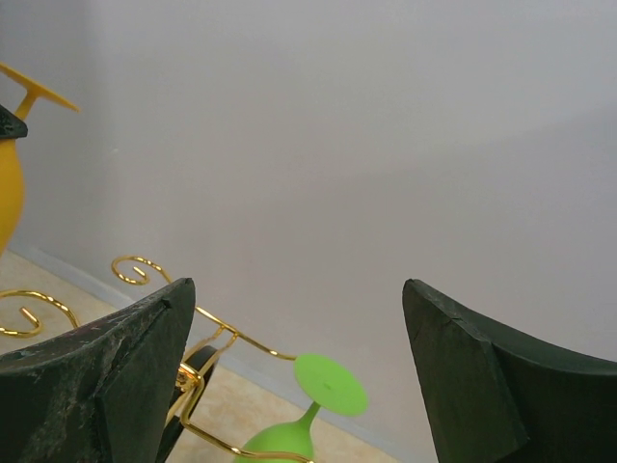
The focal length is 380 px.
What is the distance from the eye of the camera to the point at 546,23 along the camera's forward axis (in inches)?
18.90

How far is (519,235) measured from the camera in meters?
0.553

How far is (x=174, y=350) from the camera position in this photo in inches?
5.02

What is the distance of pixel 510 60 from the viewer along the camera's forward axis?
1.628ft

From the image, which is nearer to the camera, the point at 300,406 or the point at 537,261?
the point at 537,261

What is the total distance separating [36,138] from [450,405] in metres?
0.777

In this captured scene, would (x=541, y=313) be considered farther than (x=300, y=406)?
No

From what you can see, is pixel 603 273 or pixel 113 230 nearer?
pixel 603 273

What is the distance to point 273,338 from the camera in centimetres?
66.6

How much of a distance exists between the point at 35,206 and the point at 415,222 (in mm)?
671

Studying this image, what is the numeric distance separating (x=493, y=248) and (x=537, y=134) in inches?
6.69

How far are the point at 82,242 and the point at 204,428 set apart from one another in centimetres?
40.3

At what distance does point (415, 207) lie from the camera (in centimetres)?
56.9

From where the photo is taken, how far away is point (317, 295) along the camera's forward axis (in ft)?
2.078

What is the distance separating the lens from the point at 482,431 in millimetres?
84

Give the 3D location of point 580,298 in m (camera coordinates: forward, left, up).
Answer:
(0.560, -0.409, -0.096)

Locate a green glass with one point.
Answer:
(330, 383)

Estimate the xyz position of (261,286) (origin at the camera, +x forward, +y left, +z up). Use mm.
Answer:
(647, 80, -90)
